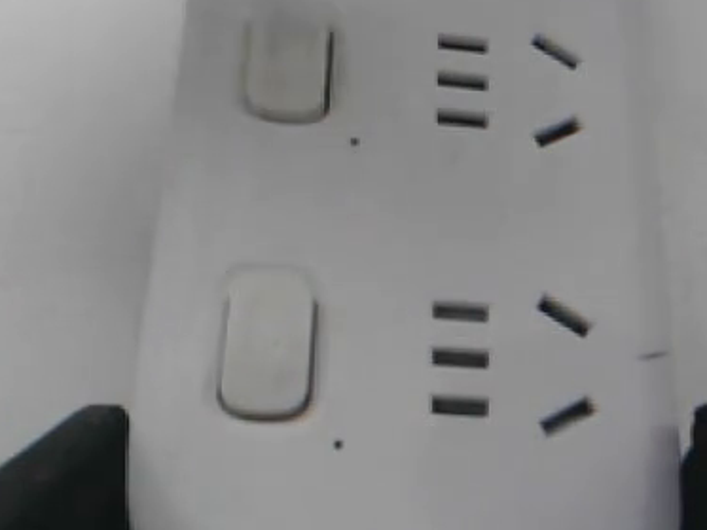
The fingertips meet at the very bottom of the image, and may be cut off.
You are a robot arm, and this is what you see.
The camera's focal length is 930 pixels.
Prompt: Before grasping the partly covered switch @ (287, 67), what lateral and vertical alignment move is needed? Measure in cm. Number only. Use signs: + is right and up.
Response: -2, 5

Prompt: how much further forward from the fingertips to the partly covered switch @ (287, 67)
Measure in cm. Number only.
Response: 3

